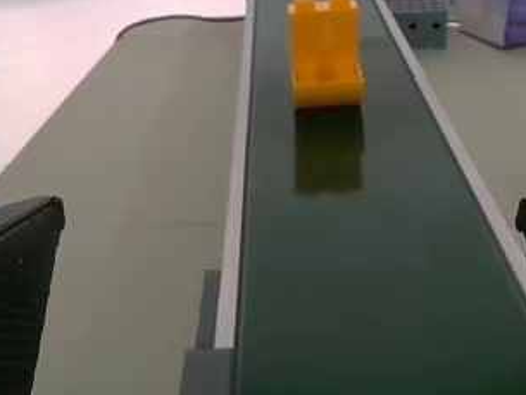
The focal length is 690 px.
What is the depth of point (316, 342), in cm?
18.0
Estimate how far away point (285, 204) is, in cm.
24.5
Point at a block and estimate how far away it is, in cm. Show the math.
Position in the image: (326, 78)
Edge pixels: (321, 0), (329, 106)
Apparent span = √((329 − 321)² + (106 − 0)²) = 106 px
Actual span ≈ 4.9 cm
Distance from the camera = focal length × actual span ÷ apparent span = 690 × 4.9 ÷ 106 = 31.9 cm
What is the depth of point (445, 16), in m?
0.564
